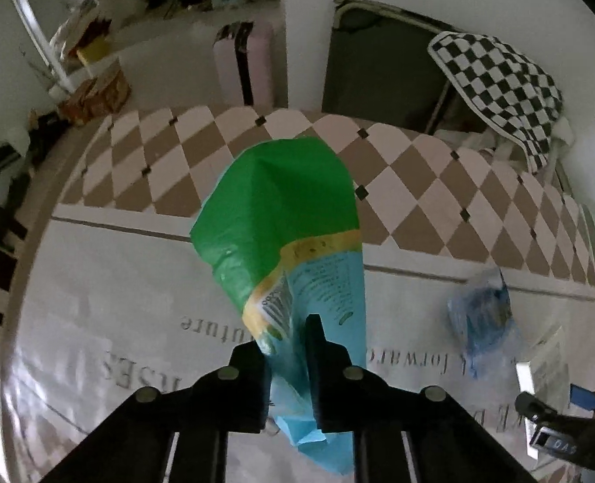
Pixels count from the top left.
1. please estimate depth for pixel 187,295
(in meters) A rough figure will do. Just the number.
0.26
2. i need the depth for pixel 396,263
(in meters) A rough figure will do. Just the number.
0.28
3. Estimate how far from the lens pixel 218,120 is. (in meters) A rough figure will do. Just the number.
0.38
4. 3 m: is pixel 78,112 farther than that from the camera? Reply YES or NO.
NO
